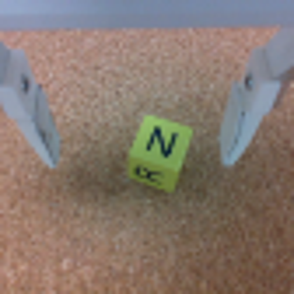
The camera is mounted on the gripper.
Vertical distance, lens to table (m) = 0.244
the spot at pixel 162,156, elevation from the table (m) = 0.034
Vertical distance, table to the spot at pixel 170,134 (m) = 0.034
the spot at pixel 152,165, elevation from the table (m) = 0.029
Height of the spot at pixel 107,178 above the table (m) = 0.000
